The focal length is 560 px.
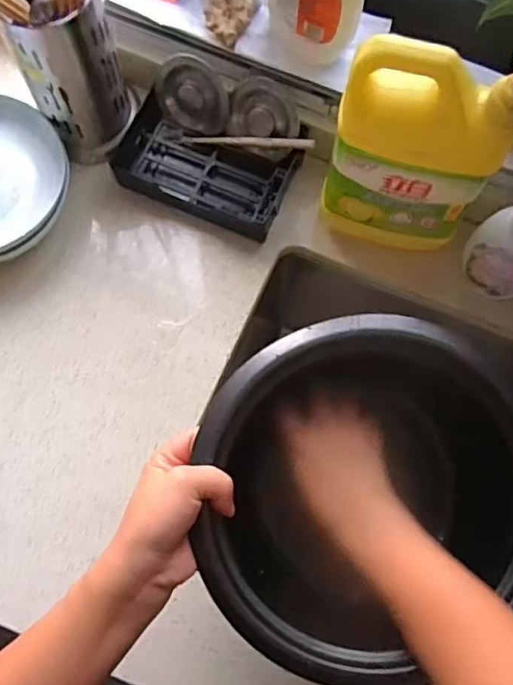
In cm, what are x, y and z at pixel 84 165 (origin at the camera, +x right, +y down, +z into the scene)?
(-19.3, -19.4, 66.4)

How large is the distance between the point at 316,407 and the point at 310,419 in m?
0.013

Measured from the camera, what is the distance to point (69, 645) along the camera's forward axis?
323 millimetres

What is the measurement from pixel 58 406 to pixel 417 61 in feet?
1.470

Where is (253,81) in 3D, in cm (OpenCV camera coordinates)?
(-0.2, -27.5, 63.6)

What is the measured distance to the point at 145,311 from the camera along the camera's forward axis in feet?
2.011

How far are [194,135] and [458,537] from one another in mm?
505

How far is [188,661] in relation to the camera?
49.6 centimetres

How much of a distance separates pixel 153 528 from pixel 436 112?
0.379 meters

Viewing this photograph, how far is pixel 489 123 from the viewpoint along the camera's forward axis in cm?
45.7

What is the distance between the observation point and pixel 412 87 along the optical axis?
1.502 feet

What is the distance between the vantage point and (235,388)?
0.379 meters

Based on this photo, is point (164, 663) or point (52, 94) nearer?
point (164, 663)

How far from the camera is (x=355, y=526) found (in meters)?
0.371

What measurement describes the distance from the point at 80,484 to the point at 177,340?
0.178 meters

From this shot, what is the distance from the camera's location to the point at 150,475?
36.6 cm

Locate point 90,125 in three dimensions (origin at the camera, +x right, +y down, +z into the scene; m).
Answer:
(-0.179, -0.231, 0.646)

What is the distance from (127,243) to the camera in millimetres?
638

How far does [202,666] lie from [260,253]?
1.410 feet

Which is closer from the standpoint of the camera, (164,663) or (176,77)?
(164,663)

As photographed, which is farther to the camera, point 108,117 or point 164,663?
point 108,117
